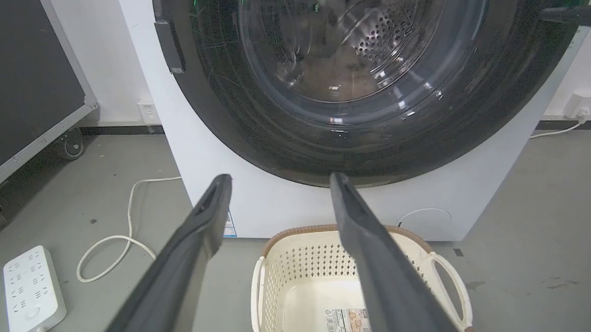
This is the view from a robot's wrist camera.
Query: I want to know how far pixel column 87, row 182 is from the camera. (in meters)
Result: 0.830 meters
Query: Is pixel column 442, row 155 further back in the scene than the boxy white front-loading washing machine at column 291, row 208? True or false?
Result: false
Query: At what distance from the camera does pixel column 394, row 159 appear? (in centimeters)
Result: 38.5 centimeters
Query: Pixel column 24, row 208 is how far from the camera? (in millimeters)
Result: 742 millimeters
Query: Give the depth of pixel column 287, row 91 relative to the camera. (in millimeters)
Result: 396 millimeters
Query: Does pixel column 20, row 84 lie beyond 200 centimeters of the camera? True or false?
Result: false
